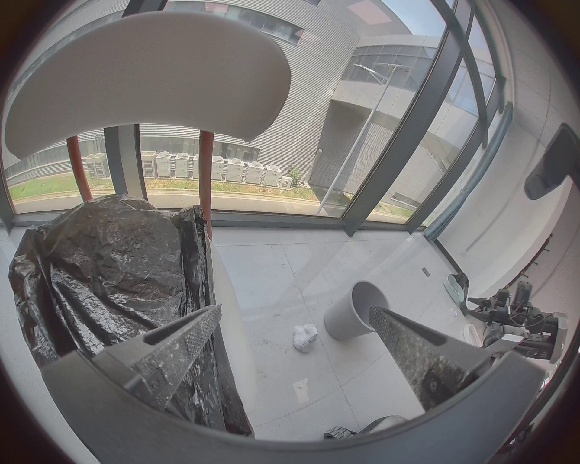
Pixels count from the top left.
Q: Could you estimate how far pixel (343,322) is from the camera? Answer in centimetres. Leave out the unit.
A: 54.6
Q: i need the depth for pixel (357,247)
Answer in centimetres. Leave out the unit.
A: 120.7
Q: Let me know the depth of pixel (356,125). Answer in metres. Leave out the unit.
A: 0.757
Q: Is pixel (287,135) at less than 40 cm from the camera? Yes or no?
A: No
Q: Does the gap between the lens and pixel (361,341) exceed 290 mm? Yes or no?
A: Yes
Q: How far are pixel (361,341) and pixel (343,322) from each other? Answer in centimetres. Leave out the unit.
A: 27.7
